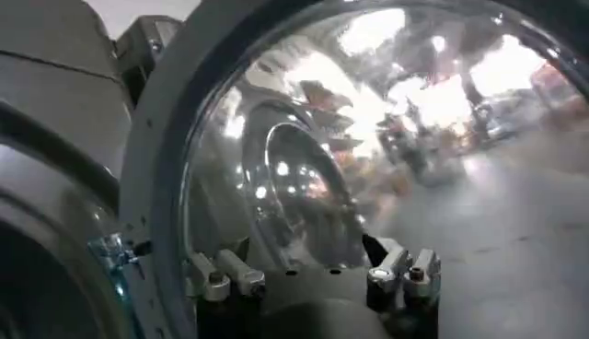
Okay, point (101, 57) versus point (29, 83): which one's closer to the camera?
point (29, 83)

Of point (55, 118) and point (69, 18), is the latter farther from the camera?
yes

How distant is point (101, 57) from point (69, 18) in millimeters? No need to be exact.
Straight line: 61 mm.

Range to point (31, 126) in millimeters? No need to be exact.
Roughly 318 mm.

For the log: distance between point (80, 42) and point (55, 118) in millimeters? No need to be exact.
About 145 mm.

